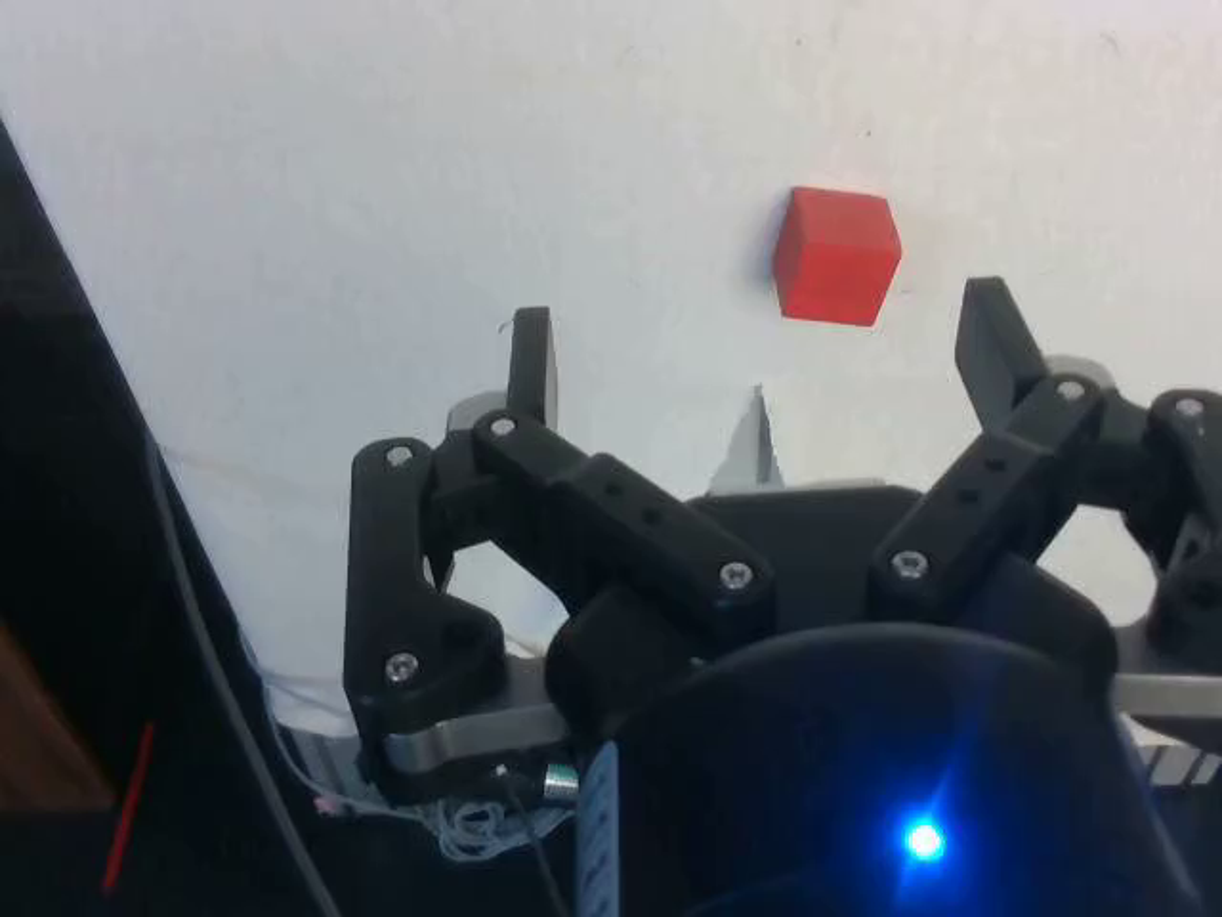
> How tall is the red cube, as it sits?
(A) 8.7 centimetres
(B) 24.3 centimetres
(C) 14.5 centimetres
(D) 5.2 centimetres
D
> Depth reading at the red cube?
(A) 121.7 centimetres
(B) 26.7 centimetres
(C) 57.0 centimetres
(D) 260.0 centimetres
C
